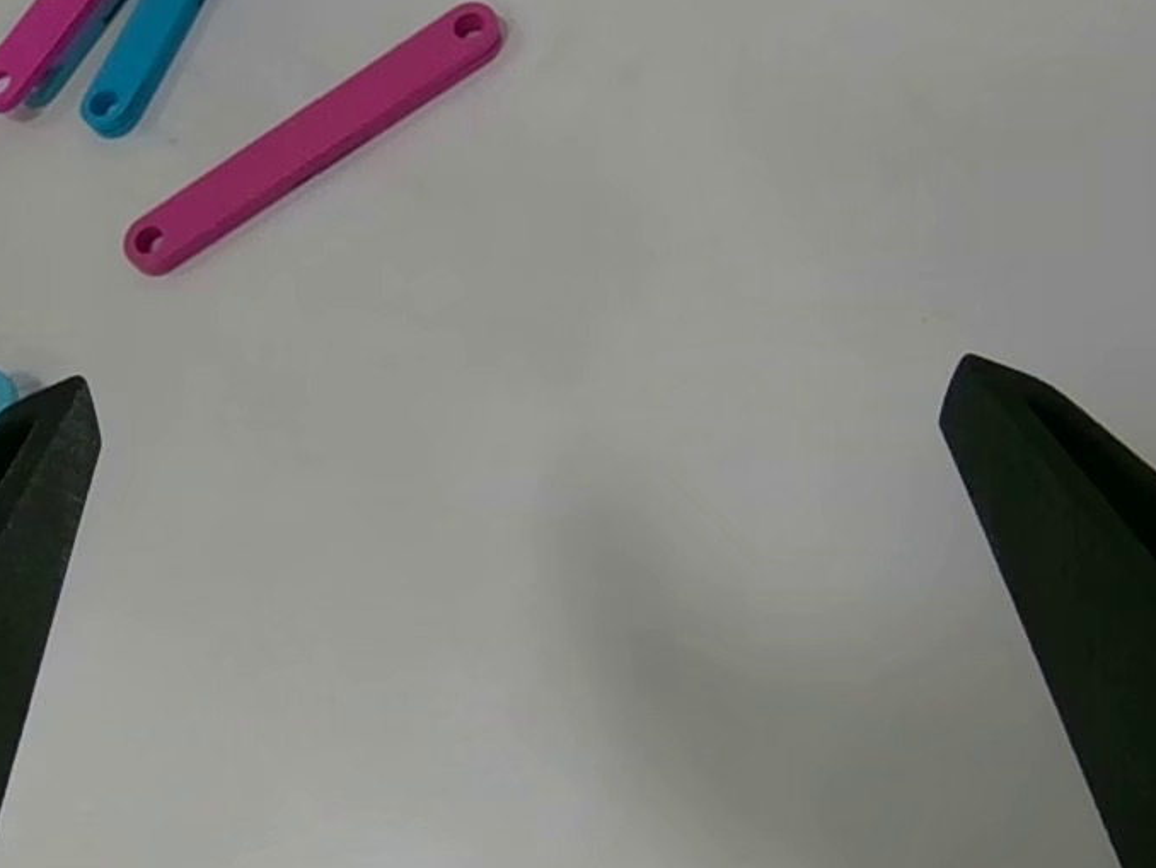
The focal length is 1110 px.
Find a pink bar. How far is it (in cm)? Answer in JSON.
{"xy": [439, 55], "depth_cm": 31.9}
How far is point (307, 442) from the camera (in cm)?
29.7
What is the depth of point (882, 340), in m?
0.268
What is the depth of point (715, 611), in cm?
25.6
